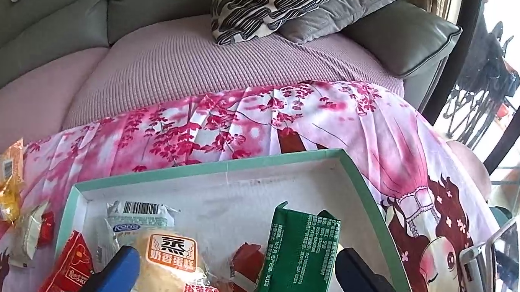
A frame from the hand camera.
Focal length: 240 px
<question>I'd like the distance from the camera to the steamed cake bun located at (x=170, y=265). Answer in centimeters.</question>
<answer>About 12.9 centimeters from the camera.</answer>
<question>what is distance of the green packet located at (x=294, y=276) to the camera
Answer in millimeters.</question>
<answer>Somewhere near 122 millimeters.</answer>
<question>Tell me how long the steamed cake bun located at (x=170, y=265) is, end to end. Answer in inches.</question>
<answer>Around 1.2 inches, longest side.</answer>
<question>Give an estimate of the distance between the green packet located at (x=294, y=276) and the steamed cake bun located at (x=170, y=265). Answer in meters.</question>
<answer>Just about 0.072 meters.</answer>
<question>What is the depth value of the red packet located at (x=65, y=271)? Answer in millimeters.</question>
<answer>131 millimeters or so.</answer>
